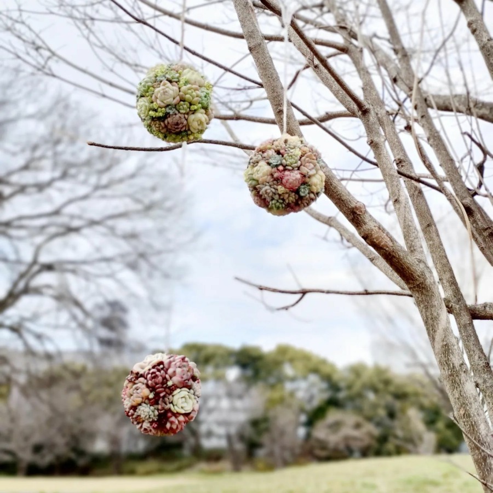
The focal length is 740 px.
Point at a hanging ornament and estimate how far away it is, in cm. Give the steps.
Location: (284, 175)
Edge pixels: (260, 206), (308, 144)
Span in the image = sqrt((308 - 260)^2 + (206 - 144)^2) = 78 px
Actual span: about 11.2 cm
Distance from the camera = focal length * actual span / span in the image = 740 * 11.2 / 78 = 106.3 cm
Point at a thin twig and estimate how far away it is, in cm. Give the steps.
Location: (176, 145)
Edge pixels: (89, 145), (254, 147)
Span in the image = sqrt((254 - 89)^2 + (147 - 145)^2) = 165 px
Actual span: about 27.4 cm
Distance from the camera = focal length * actual span / span in the image = 740 * 27.4 / 165 = 122.9 cm
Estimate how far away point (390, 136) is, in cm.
146.9
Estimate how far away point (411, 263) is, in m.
1.163
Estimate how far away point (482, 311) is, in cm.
127.3
